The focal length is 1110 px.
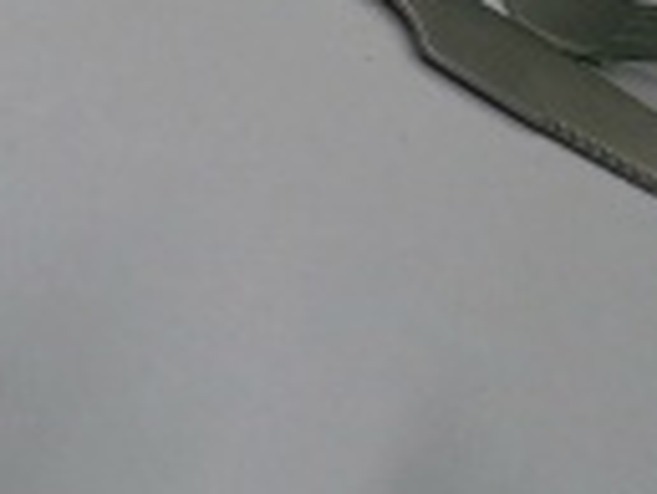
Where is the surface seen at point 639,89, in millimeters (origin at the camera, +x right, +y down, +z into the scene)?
(58, -30, 232)

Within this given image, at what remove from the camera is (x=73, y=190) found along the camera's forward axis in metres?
0.176

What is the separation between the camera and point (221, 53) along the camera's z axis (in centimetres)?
20.8

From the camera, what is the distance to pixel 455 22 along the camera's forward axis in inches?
8.89

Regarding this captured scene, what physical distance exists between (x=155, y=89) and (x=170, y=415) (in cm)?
6.8

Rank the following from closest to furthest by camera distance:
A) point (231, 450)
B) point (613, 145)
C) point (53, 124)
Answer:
point (231, 450) < point (53, 124) < point (613, 145)

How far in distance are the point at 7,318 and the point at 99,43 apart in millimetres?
66

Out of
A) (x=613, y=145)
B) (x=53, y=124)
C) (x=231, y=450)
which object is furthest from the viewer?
(x=613, y=145)

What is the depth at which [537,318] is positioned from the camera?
0.604 feet

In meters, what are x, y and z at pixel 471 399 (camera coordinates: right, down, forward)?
(0.020, 0.023, 0.170)

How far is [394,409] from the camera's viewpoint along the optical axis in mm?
165

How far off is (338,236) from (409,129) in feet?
0.105

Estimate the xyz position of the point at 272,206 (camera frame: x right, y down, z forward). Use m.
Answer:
(-0.010, -0.007, 0.185)

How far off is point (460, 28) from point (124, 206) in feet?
0.270

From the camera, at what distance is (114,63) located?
0.199 metres

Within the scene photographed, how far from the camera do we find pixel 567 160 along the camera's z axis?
0.212 meters

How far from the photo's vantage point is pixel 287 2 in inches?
8.79

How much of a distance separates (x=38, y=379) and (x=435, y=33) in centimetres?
11.0

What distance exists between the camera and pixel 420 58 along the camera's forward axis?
0.725ft

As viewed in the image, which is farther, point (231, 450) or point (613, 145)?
point (613, 145)

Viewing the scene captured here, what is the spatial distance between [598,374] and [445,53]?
0.233ft
